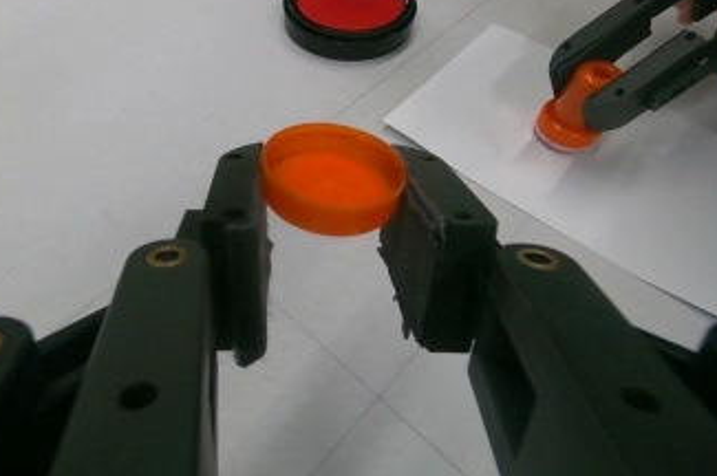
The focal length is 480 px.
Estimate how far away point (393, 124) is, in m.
0.214
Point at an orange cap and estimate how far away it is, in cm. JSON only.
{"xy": [563, 135], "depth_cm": 19.9}
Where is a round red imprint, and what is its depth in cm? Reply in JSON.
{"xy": [349, 1], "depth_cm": 24.8}
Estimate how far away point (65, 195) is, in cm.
19.3
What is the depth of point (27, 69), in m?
0.237
